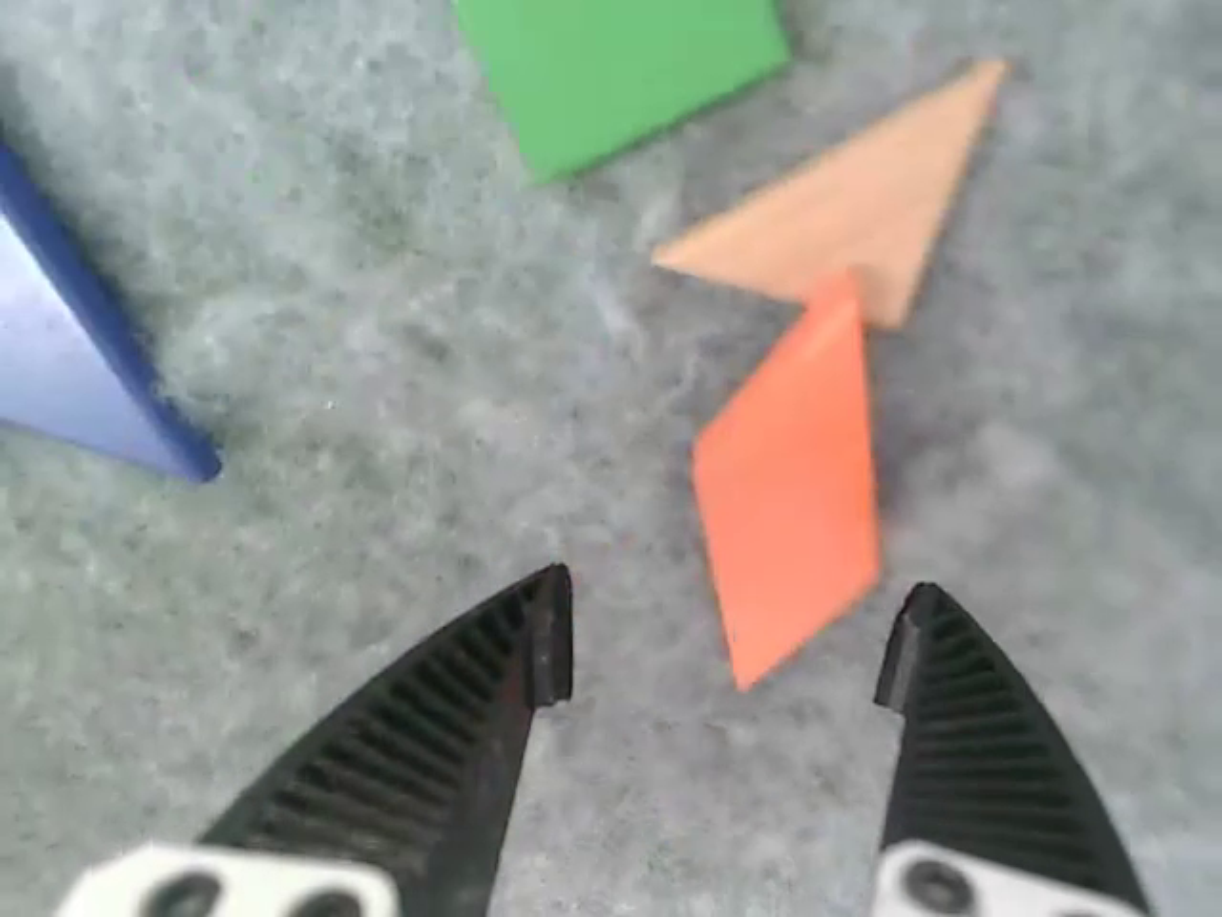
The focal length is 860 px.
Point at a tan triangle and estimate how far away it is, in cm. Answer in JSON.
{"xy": [850, 201], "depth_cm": 12.4}
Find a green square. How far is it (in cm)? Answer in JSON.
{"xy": [621, 58], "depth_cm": 11.3}
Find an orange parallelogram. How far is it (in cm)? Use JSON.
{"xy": [793, 488], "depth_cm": 13.8}
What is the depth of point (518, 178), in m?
0.128
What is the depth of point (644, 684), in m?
0.167
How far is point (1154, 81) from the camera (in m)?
0.117
